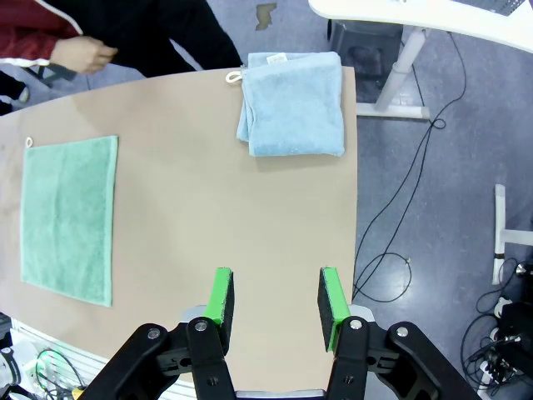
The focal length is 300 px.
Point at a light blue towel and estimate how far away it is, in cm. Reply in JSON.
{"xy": [293, 105], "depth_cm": 47.3}
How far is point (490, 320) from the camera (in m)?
1.182
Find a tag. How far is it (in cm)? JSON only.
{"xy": [278, 57], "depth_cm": 48.3}
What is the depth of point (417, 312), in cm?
126.1
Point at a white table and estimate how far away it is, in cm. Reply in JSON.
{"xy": [432, 12], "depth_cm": 46.4}
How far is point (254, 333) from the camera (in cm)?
49.0
